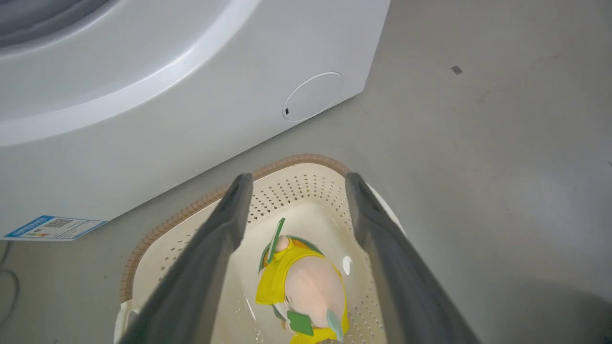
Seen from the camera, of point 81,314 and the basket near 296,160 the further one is point 81,314.
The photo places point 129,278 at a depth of 25.9 centimeters.
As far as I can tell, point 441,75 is 49.2 centimeters from the camera.
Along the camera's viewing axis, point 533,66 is 48.0 centimeters out.
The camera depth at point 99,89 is 22.6 centimeters.
